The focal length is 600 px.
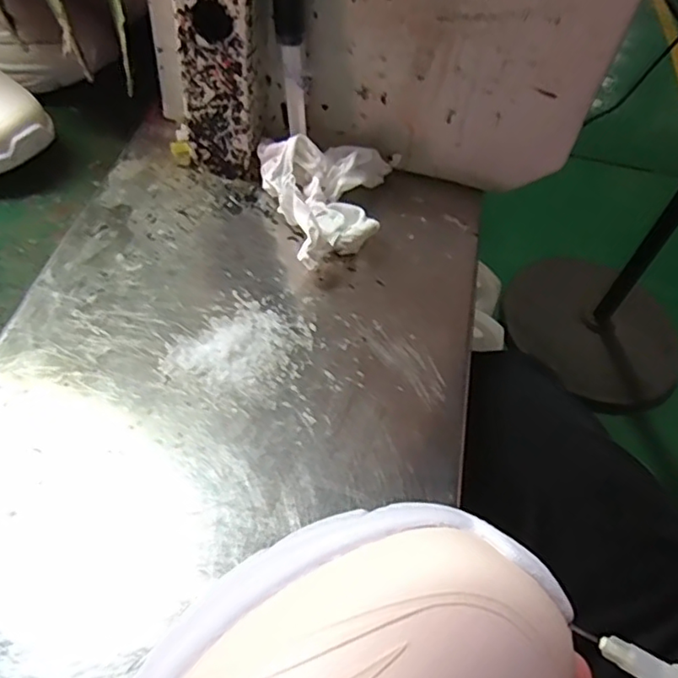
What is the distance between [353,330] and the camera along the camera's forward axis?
0.331m

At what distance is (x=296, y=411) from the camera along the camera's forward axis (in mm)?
296

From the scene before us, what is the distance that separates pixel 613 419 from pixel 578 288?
30.2 cm

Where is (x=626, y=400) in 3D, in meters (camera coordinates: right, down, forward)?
(0.595, 0.127, 1.214)

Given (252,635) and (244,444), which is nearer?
(252,635)

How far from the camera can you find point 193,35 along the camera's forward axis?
334mm

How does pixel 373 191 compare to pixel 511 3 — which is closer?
pixel 511 3

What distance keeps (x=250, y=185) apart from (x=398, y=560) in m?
0.317

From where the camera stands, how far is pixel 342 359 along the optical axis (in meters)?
0.319

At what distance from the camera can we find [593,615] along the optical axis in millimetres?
322

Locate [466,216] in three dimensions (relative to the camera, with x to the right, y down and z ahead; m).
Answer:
(0.085, -0.081, 0.400)

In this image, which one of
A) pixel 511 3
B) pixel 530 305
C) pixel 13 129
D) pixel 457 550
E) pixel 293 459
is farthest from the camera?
pixel 530 305

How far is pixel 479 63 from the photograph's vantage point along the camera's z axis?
35.4 centimetres

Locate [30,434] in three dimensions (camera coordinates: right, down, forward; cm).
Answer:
(-13.7, 4.3, 27.5)

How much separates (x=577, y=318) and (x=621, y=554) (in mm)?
1036

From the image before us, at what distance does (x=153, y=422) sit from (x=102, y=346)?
5.4 centimetres

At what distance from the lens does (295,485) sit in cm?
27.1

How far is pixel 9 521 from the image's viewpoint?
25.0cm

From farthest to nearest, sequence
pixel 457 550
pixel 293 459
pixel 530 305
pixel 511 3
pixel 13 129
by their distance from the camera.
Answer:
pixel 530 305
pixel 13 129
pixel 511 3
pixel 293 459
pixel 457 550

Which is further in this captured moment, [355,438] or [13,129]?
[13,129]

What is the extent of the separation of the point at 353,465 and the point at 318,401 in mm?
39

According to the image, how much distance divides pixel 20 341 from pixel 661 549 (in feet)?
1.193

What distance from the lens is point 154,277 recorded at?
340mm
